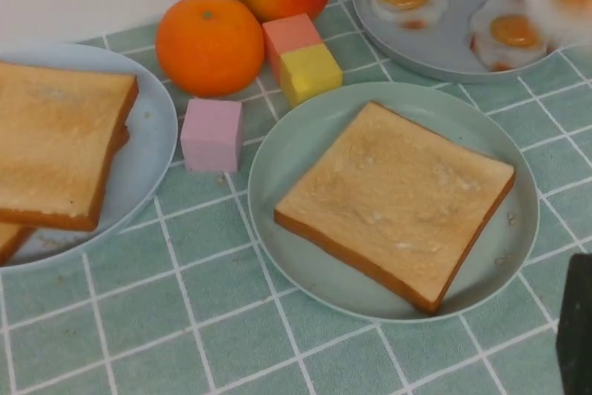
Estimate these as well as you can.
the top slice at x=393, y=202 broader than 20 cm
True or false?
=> false
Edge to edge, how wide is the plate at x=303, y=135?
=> approximately 18.8 cm
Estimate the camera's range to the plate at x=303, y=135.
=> approximately 47.8 cm
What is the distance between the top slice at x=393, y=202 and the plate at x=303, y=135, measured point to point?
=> approximately 10.1 cm
